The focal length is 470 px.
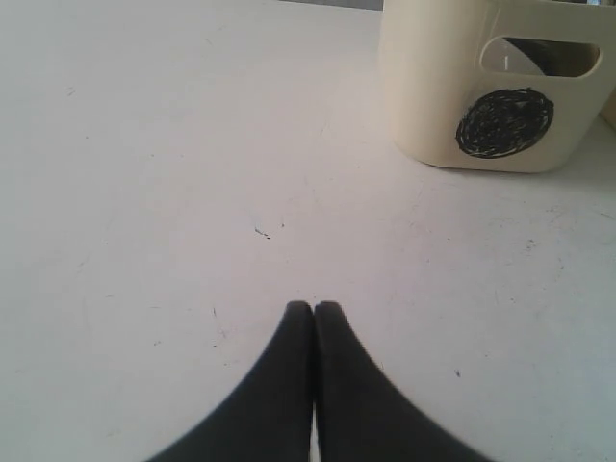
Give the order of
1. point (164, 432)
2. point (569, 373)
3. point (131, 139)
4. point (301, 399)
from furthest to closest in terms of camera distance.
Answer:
point (131, 139), point (569, 373), point (164, 432), point (301, 399)

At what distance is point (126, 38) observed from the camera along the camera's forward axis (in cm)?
55.9

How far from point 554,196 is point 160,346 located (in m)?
0.32

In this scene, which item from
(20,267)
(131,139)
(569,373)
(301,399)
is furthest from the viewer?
(131,139)

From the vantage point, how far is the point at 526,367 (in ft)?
0.88

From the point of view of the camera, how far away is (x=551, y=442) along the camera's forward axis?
0.24 meters

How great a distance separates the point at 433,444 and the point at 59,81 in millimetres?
512

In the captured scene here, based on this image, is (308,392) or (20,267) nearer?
(308,392)

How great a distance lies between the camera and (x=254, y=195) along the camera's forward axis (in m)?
0.36

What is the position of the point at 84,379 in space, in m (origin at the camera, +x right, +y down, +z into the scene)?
(-0.114, 0.087, 0.245)

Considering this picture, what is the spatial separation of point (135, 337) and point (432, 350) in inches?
6.61

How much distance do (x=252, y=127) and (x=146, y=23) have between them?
0.27 meters

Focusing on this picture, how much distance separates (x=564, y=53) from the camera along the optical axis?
1.119 feet

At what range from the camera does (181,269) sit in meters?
0.30

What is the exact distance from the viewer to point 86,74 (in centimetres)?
48.8

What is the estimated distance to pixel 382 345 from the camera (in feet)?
0.90

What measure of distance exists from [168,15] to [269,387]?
63.4cm

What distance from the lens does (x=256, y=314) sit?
28.3 cm

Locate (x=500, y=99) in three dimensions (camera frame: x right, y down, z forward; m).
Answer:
(0.141, -0.080, 0.347)

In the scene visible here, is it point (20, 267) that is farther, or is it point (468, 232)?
point (468, 232)

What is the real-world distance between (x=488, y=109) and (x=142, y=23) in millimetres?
446

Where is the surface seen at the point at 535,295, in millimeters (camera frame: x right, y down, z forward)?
(147, 56, 309)

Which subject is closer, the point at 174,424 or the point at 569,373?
the point at 174,424
